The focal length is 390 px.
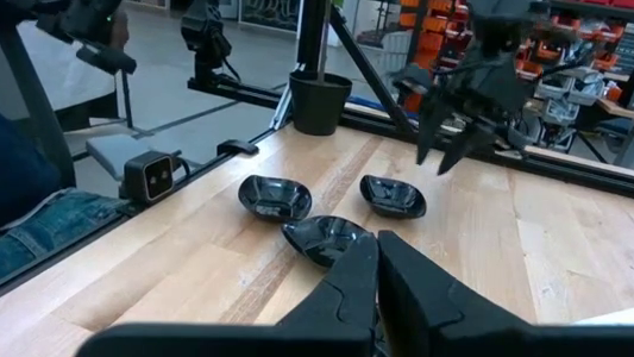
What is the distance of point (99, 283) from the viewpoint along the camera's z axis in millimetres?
327

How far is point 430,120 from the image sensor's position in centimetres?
45.6

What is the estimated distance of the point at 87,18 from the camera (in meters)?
0.467

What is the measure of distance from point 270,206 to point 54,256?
0.205 metres

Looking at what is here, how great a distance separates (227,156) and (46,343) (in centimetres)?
35.3

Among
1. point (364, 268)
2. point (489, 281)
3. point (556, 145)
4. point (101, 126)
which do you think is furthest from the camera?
point (101, 126)

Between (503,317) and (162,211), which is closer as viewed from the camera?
(503,317)

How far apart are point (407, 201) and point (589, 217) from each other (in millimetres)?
311

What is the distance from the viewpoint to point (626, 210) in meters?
0.603

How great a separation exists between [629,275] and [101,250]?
0.581m

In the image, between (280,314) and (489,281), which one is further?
(489,281)

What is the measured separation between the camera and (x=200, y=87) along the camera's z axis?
2.922ft

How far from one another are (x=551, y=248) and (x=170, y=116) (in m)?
2.738

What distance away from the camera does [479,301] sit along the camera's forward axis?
6.3 centimetres

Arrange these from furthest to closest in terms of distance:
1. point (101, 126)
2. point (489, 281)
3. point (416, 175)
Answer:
point (101, 126) → point (416, 175) → point (489, 281)

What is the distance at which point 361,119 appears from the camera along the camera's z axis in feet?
2.614

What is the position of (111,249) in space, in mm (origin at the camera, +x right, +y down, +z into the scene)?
(-192, 66, 366)

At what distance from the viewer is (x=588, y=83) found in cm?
194.7

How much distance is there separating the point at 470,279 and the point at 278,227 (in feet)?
0.700

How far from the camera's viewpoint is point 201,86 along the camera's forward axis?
887mm

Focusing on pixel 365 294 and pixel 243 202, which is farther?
pixel 243 202

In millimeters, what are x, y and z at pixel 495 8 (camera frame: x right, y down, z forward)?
(188, -179, 394)

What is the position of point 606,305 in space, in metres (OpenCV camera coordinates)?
(0.302, 0.133, 0.382)
